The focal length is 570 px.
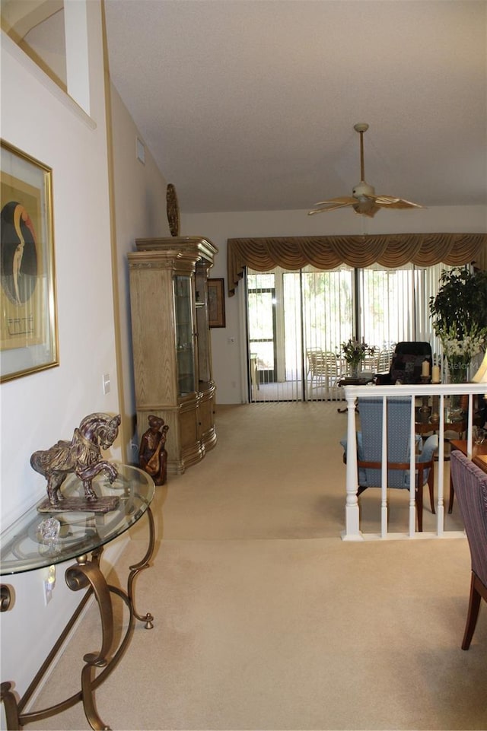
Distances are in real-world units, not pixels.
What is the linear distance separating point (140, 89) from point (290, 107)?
1.33 metres

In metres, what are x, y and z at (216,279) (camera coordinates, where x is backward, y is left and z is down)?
(-8.68, 0.41, -1.31)

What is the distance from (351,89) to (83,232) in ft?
9.97

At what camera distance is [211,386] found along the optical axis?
614 centimetres

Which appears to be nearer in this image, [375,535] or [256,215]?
[375,535]

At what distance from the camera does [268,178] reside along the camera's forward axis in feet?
23.4

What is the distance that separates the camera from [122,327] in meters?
4.88

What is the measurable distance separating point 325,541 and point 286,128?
4029 mm

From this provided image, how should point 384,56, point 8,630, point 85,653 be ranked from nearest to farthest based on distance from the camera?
point 8,630 < point 85,653 < point 384,56

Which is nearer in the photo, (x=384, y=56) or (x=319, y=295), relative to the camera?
(x=384, y=56)

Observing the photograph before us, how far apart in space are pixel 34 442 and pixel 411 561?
207cm

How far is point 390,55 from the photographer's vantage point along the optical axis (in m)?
4.20

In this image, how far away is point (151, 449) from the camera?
15.6 ft

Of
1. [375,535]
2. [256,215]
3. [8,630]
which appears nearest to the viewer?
[8,630]

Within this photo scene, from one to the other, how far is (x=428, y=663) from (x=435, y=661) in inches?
1.3

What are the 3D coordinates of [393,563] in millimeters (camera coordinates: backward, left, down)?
(-3066, -807, 1068)

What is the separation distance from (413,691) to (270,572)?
1091 mm

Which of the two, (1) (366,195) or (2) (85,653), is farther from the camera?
(1) (366,195)

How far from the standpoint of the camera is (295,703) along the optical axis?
204 cm

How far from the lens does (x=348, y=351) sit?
7961 mm

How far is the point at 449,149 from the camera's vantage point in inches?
246

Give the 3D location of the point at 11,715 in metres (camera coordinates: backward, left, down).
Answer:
(-1.79, 0.73, 1.10)

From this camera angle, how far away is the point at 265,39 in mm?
4004
